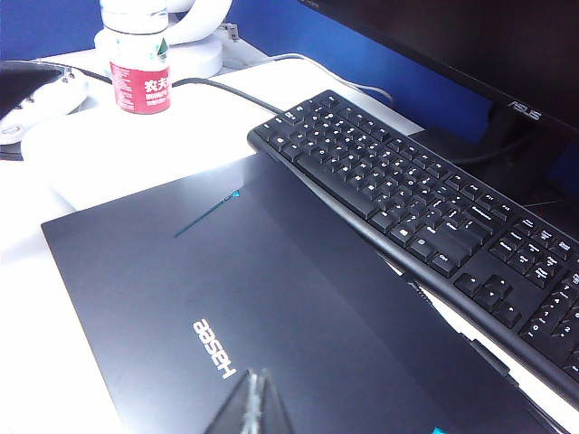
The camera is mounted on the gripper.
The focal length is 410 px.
Question: Along the viewing direction, how far away is the surface at (317, 287)? Report lengths in inches. Reply in plain English.
Answer: The distance from the camera to the surface at (317, 287) is 13.3in.

Question: Let me check the distance from the closed lid at (263, 308) to the surface at (205, 38). Report lengths in inches. Reply in plain English.
Answer: A straight line from the closed lid at (263, 308) to the surface at (205, 38) would be 21.3in long.

Question: Report the point-to-point distance between the surface at (310, 309) and the surface at (118, 34). Report lengths in inches. Reply in plain English.
Answer: distance from the surface at (310, 309) to the surface at (118, 34) is roughly 12.8in

Question: is the surface at (205, 38) more distant from the lens than the closed lid at (263, 308)
(yes/no)
Answer: Yes

Question: Is the surface at (118, 34) more than 31in from where the picture was taken? (yes/no)
Answer: No

Question: What is the depth value of the surface at (51, 332)? Report lengths in inches. Reply in plain English.
Answer: From the look of it, the surface at (51, 332) is 12.3in from the camera.

Question: What distance is the surface at (110, 340) from the camera at? Report lengths in inches. Reply in plain English.
Answer: The camera's distance to the surface at (110, 340) comes out to 11.4in.

Question: Camera distance of the surface at (310, 309)? Report lengths in inches. Reply in plain English.
Answer: From the viewpoint of this photo, the surface at (310, 309) is 12.7in away.

